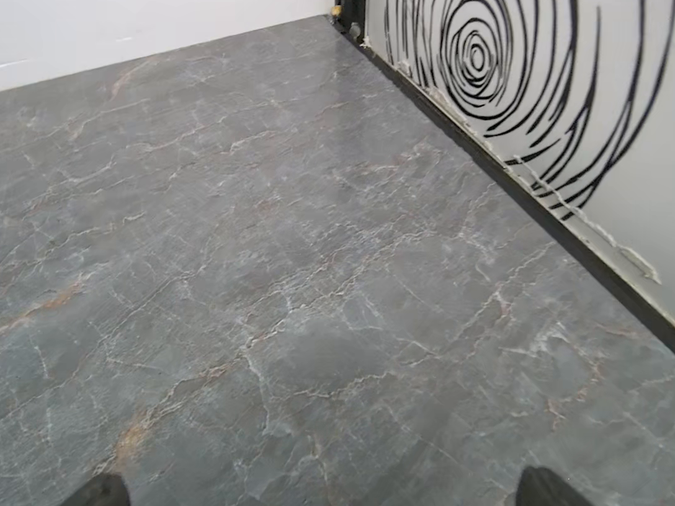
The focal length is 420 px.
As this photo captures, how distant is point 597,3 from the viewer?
257mm

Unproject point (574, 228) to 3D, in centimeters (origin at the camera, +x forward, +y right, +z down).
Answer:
(32.3, 17.9, -1.7)

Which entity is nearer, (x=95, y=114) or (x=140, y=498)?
(x=140, y=498)

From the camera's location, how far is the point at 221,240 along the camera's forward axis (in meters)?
0.262

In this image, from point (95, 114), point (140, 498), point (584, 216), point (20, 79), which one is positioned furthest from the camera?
point (20, 79)

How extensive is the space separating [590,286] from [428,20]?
293 millimetres

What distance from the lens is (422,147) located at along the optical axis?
0.315 m

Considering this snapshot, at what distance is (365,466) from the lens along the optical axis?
180mm

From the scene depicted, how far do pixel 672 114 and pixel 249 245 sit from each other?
0.251 meters

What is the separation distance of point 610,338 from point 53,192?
0.361 metres

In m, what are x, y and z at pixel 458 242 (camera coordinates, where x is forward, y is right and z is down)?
(0.258, 0.074, -0.006)

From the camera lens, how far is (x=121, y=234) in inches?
10.45

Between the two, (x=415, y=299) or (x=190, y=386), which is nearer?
(x=190, y=386)

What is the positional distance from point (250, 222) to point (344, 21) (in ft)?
1.129

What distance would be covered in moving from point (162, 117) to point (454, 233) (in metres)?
0.258

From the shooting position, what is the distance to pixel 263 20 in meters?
0.484

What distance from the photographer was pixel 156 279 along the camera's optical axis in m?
0.242

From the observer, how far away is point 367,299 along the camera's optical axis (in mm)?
233

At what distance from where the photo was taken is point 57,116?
0.354 meters

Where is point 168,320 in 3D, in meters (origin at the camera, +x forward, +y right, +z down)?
(0.225, -0.093, 0.035)

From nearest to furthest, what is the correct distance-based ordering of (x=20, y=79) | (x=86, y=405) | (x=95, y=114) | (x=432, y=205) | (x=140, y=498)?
(x=140, y=498) → (x=86, y=405) → (x=432, y=205) → (x=95, y=114) → (x=20, y=79)

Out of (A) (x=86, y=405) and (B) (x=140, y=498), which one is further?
(A) (x=86, y=405)

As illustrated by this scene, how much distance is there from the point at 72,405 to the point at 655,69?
1.148 ft
